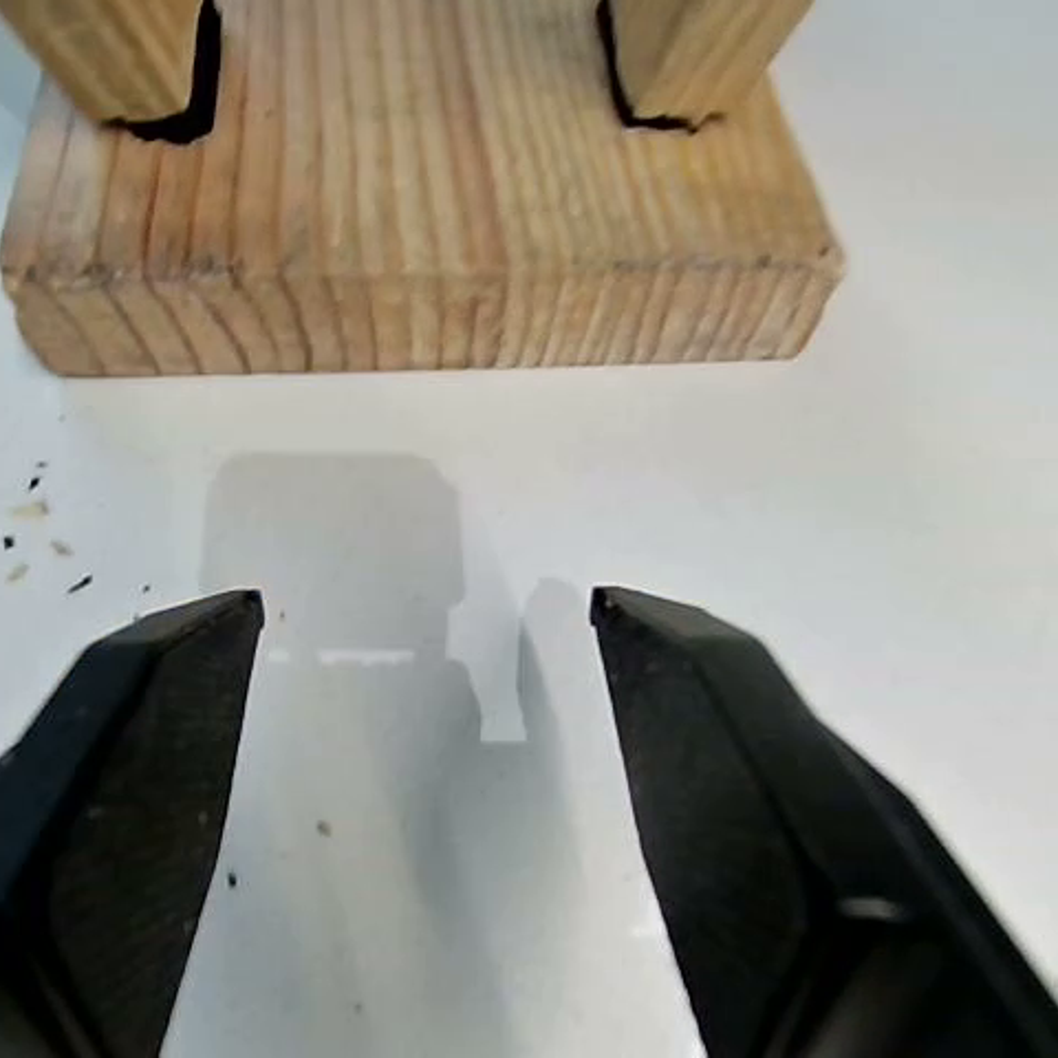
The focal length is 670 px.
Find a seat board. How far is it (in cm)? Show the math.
Pixel: (422, 208)
Endpoints: (15, 192), (810, 176)
Apparent size = √((810 - 15)² + (192 - 176)²) = 795 px
Actual size ≈ 15.9 cm
Distance = focal length × actual size / apparent size = 670 × 15.9 / 795 = 13.4 cm
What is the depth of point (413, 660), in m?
0.12
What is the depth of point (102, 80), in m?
0.12
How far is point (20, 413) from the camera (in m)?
0.14
